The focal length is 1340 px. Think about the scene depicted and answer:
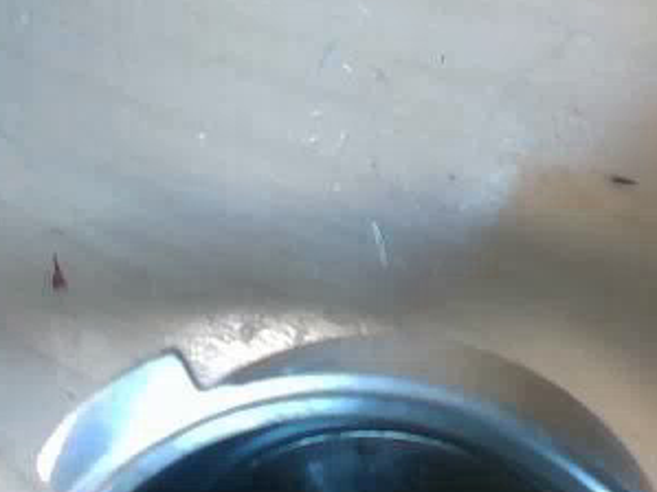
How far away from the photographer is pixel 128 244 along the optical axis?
0.794 feet

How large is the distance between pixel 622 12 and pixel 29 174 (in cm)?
10.8

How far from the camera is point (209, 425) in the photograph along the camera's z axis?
4.21 inches

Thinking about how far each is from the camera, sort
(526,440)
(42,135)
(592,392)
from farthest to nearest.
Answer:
(42,135) → (592,392) → (526,440)

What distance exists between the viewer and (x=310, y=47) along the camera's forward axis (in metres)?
0.228

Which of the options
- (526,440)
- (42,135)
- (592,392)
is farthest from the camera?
(42,135)

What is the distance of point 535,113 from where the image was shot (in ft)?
0.720

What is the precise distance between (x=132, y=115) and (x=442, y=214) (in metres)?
0.058

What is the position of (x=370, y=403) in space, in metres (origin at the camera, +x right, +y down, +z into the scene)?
(0.003, 0.013, 0.109)

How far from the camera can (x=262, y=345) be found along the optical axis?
0.237 meters

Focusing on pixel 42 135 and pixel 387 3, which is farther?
pixel 42 135

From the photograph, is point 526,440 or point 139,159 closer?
point 526,440

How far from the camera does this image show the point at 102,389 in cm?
24.5

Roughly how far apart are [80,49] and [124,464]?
0.148m

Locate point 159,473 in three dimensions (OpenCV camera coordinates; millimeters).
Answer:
(-14, 18, 107)

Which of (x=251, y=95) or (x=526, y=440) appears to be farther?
(x=251, y=95)

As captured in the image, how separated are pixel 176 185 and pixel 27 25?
3.9 centimetres

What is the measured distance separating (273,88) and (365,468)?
0.392ft

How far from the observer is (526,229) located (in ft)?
0.728

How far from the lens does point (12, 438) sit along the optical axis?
253mm

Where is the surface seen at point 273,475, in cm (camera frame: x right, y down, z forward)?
(-0.5, 2.1, 12.1)

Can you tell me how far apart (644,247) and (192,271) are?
0.079 meters

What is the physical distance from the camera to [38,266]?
0.247 meters
